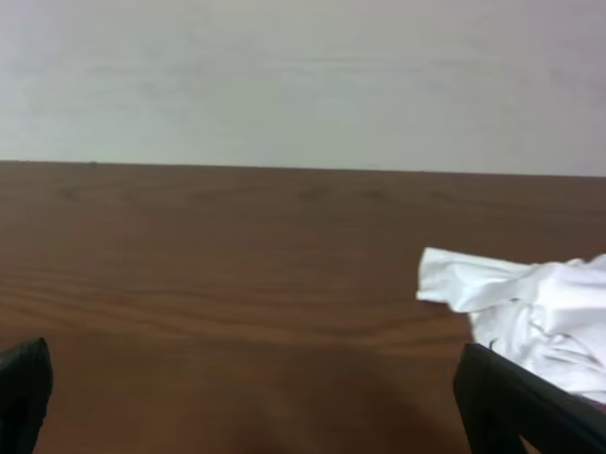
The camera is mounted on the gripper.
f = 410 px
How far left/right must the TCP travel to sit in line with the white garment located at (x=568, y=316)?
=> 229 mm to the right
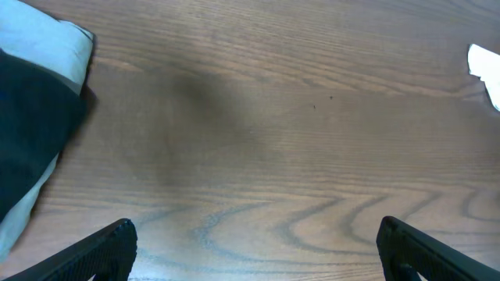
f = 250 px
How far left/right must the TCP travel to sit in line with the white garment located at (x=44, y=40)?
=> 229 mm to the left
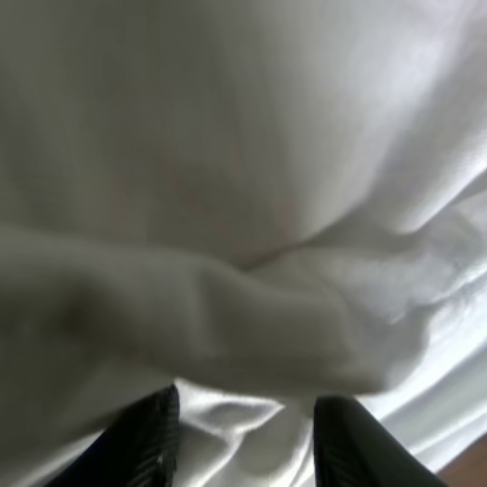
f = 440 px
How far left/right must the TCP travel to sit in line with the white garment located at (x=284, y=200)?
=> 10 mm to the right
